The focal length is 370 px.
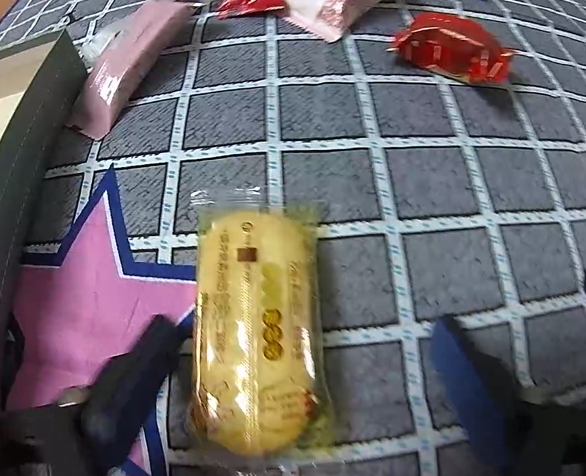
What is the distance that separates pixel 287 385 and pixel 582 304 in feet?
0.40

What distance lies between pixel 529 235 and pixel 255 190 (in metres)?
0.11

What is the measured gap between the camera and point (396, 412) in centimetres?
10.4

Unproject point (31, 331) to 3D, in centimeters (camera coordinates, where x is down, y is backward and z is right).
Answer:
(3.8, -11.5, -10.4)

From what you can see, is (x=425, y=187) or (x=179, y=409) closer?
(x=179, y=409)

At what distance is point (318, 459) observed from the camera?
0.10 metres

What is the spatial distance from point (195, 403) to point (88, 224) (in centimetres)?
8.5

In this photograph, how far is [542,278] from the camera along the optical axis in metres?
0.12

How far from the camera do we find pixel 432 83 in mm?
161

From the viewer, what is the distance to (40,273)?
12.6 centimetres

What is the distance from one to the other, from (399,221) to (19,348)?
0.519 feet

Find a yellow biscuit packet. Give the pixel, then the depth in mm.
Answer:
[255, 336], 101 mm

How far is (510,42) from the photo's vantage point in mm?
182

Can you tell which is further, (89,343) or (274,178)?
(274,178)

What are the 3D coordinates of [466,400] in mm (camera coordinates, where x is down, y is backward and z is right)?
(43, -81, 44)

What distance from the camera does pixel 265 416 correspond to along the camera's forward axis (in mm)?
91

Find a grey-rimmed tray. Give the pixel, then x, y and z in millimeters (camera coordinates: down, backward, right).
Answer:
(14,199), at (-15, -122, -118)

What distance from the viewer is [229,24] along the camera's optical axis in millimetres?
185
